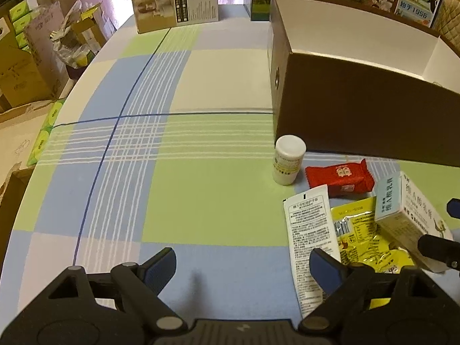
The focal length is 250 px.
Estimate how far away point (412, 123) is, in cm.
22.0
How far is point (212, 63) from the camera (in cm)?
36.8
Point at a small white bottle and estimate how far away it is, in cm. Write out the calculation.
Position in the image: (290, 149)
Opposite edges: (274, 155), (301, 164)
Size in pixels = sqrt((301 - 274)^2 + (164 - 155)^2) = 28 px
Real size: about 2.6 cm
Depth = focal length * real size / size in pixels = 250 * 2.6 / 28 = 23.2 cm
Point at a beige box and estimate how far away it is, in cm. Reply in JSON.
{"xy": [163, 3], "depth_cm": 39.1}
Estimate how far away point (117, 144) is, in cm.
27.8
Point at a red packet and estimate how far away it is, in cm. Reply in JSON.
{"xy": [344, 178], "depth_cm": 22.6}
